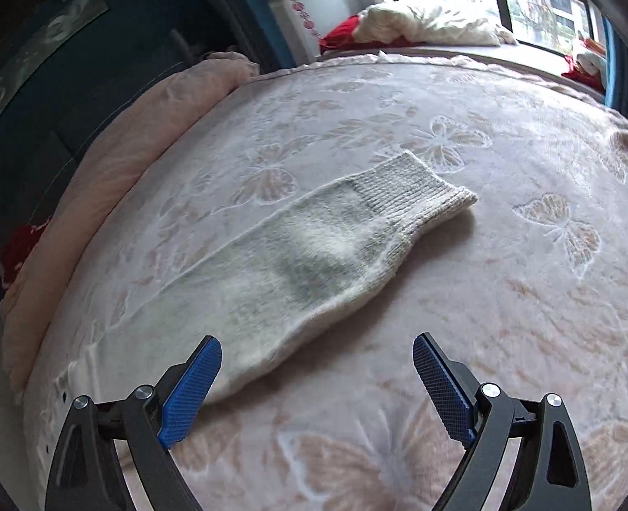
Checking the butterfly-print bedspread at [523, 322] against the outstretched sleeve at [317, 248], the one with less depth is the butterfly-print bedspread.
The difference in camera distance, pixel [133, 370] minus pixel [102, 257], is -0.225 metres.
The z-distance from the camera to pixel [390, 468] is 0.083 metres.
